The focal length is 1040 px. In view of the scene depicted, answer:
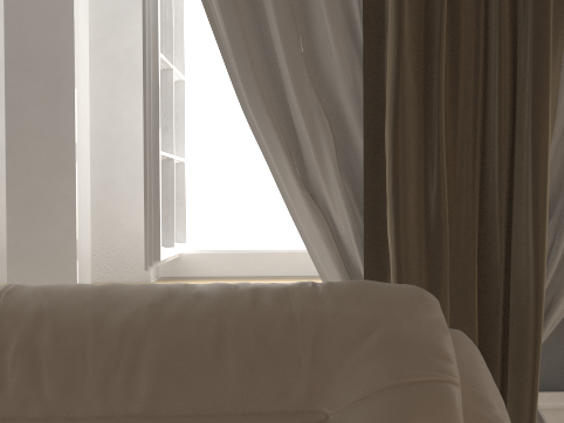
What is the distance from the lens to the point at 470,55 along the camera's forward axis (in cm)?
263

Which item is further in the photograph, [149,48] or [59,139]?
[59,139]

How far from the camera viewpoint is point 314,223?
2.68 meters

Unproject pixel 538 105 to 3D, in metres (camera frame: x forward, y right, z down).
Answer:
(2.56, 0.64, -0.27)

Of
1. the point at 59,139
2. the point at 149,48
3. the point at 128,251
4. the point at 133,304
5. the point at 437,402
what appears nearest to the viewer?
the point at 437,402

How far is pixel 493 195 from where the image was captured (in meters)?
2.62

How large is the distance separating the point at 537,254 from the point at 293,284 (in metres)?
0.74

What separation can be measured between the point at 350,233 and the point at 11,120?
3.55 feet

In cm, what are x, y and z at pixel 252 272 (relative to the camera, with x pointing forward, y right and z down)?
(353, -10, 21)

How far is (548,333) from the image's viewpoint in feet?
8.95

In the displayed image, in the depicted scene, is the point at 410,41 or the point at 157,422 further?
the point at 410,41

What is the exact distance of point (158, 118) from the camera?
9.38 ft

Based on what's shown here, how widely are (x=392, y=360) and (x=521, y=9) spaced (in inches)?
44.1

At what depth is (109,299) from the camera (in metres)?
2.08

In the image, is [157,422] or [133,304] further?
[133,304]

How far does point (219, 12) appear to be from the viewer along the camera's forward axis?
2.68 meters

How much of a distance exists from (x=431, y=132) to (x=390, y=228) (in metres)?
0.27

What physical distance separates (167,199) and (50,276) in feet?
1.35

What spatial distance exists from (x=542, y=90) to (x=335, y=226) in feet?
2.08

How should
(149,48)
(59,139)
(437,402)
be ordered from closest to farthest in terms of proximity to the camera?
(437,402)
(149,48)
(59,139)

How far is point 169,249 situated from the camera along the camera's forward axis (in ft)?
9.99

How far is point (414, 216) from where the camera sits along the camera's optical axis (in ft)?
8.40

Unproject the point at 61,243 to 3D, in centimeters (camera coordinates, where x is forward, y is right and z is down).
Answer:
(306, -64, 9)
